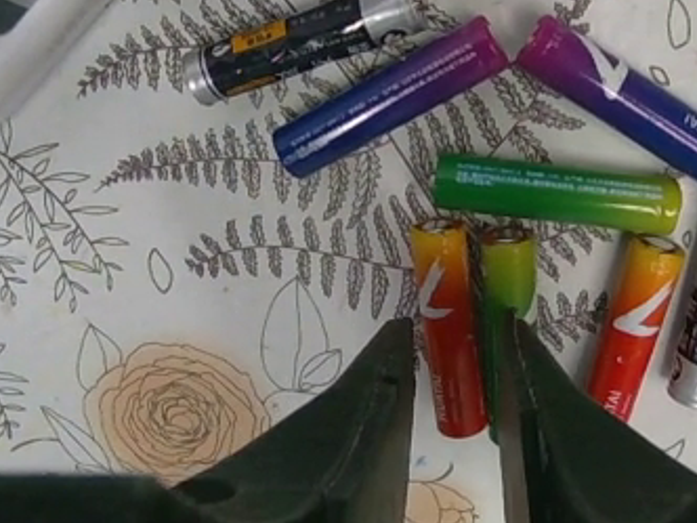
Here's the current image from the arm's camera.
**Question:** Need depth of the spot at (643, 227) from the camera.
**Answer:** Somewhere near 13.9 centimetres.

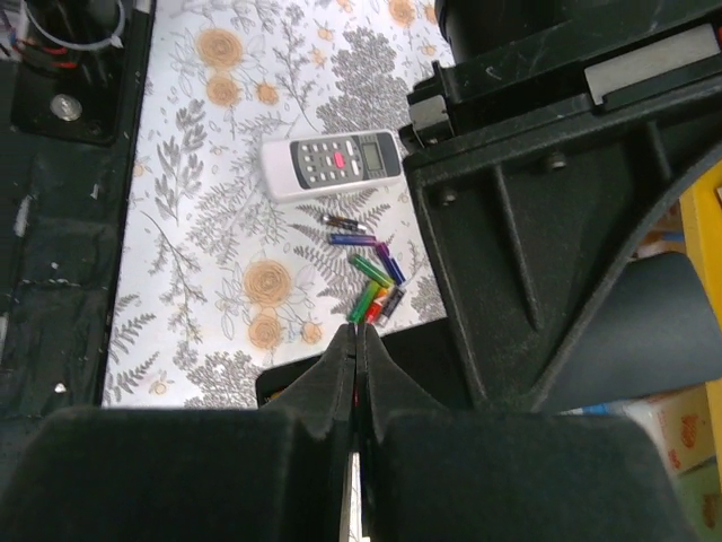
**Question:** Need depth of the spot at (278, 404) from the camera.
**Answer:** Somewhere near 8.2 centimetres.

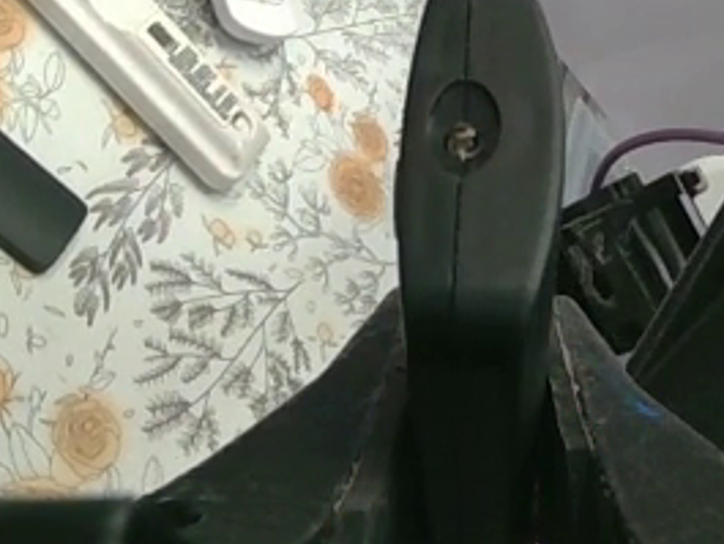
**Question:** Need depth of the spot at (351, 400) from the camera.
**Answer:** Somewhere near 10.2 centimetres.

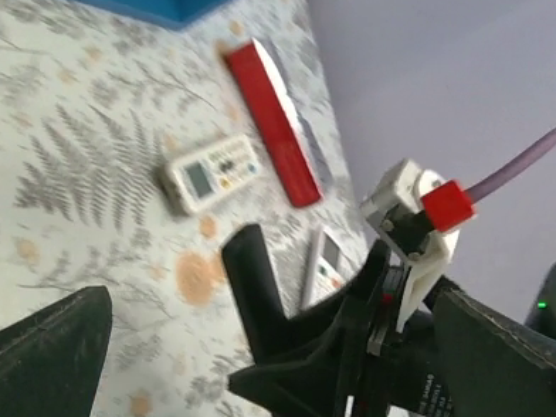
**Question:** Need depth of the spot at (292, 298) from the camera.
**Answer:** Somewhere near 58.6 centimetres.

